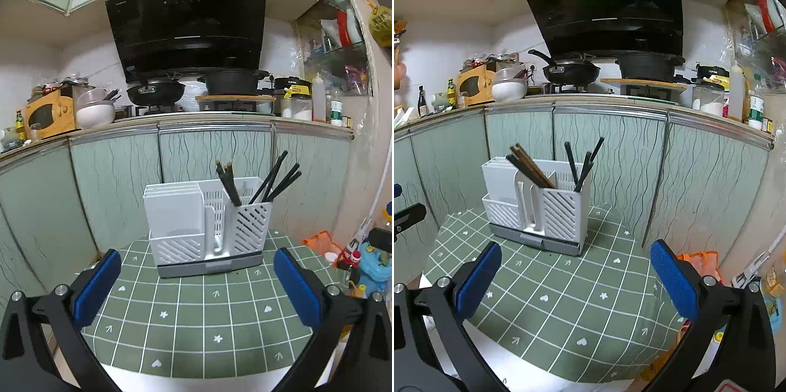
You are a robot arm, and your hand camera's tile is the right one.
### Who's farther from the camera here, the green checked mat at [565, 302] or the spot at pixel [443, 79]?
the spot at pixel [443, 79]

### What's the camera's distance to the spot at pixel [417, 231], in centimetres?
57.0 centimetres

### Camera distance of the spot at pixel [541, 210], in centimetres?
35.6 centimetres

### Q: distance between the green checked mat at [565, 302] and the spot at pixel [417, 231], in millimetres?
804 millimetres

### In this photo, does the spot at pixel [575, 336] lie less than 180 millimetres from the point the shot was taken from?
no

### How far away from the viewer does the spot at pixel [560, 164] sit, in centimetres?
38.5 centimetres

